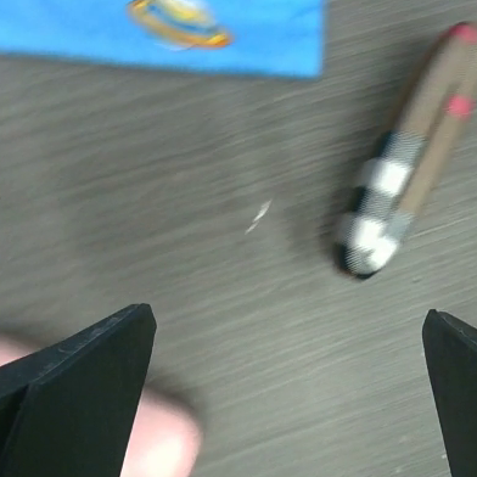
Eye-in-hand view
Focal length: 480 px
Query: How far ahead along the tool axis is the light blue cloth near column 62, row 12 from the TCP?
Result: 8 in
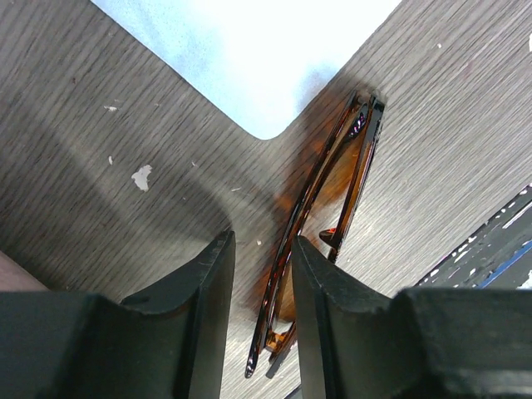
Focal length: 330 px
Query: How far ahead along the tool axis is the light blue cloth near column 259, row 58 from the TCP?
Result: 1 in
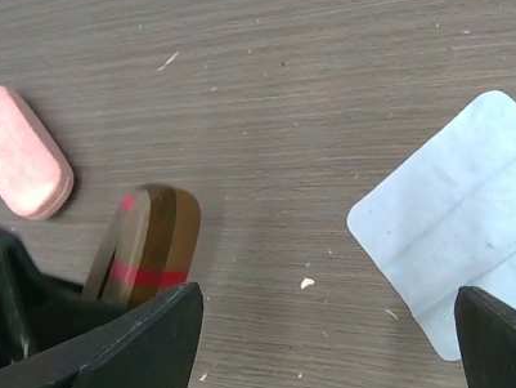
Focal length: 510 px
Query: How far ahead along the tool axis is the light blue cloth near column 493, row 210 from the TCP?
Result: 5 in
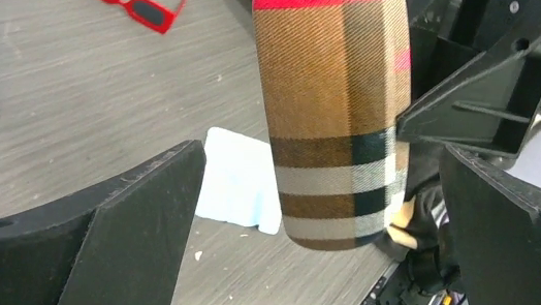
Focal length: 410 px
Query: How far ahead along the tool axis is the brown plaid case near column 329, row 9 from the TCP?
Result: 2 in
